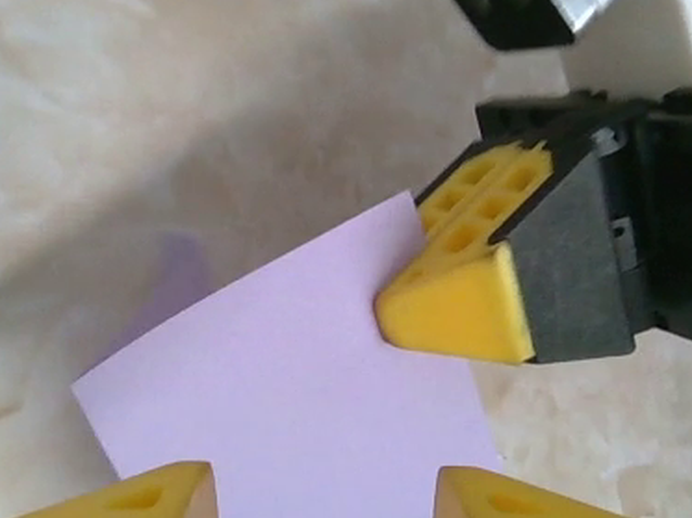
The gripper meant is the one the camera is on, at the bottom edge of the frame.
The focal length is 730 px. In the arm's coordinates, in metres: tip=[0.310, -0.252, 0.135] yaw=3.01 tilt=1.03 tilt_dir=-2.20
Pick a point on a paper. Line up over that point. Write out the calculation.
Paper: pixel (325, 427)
Going straight down, the gripper lands at: (21, 514)
Offset right in the image: about 0.058 m
Offset up in the image: about 0.022 m
Image right, in the arm's axes = (cos(yaw), sin(yaw)) = (cos(3.01), sin(3.01)) = (-0.991, 0.131)
Image up, in the arm's axes = (-sin(yaw), cos(yaw)) = (-0.131, -0.991)
Move = offset right * image right + offset up * image up = 0.058 * (-0.991, 0.131) + 0.022 * (-0.131, -0.991) = (-0.060, -0.014) m
New position = tip + move = (0.310, -0.252) + (-0.060, -0.014) = (0.250, -0.266) m
Length of the move = sqrt((-0.060)^2 + (-0.014)^2) = 0.062 m
Lined up before moving (within 0.02 m)? 0.062 >= 0.02, so no
